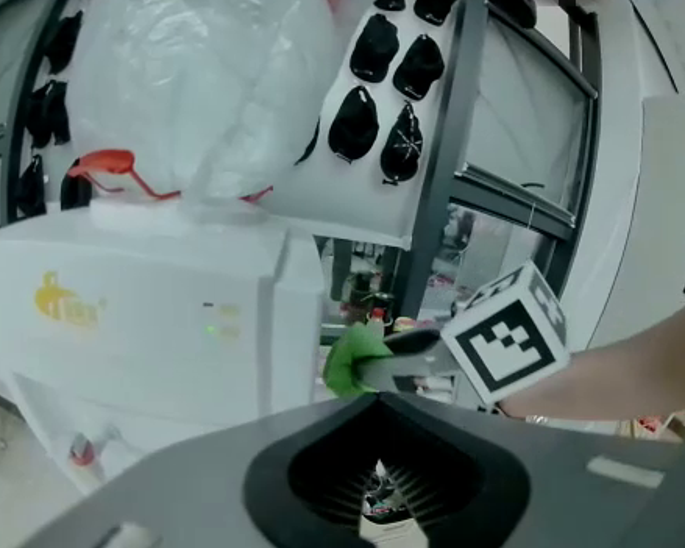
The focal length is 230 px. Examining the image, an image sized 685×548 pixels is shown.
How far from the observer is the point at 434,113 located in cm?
67.5

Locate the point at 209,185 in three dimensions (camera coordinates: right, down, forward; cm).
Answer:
(-10.2, -6.7, 16.5)

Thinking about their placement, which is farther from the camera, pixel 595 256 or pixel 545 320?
pixel 595 256

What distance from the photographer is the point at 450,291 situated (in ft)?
3.130

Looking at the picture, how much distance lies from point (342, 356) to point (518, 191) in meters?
0.950

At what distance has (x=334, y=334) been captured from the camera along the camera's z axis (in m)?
0.847

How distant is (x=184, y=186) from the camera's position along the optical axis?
154 millimetres

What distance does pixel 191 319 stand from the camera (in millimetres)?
102

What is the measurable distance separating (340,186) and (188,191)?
63.2 cm

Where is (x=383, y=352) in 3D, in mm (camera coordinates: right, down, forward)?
(42, 84, 243)

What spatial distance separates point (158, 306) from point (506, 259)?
1.229m

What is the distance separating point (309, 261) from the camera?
0.543 ft

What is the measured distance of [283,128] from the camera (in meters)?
0.169

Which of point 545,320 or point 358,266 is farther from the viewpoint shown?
point 358,266

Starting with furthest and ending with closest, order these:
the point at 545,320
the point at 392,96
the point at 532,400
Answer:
1. the point at 392,96
2. the point at 532,400
3. the point at 545,320

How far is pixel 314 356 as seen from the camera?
126 millimetres

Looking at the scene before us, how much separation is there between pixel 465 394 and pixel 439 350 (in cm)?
4.8

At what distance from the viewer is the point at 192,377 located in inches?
4.34

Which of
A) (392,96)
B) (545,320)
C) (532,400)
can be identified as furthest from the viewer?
(392,96)

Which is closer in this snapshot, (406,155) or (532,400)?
(532,400)

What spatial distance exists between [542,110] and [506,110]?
248mm

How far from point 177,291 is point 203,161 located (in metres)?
0.099

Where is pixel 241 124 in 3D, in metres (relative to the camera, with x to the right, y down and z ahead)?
(-0.071, -0.100, 0.140)
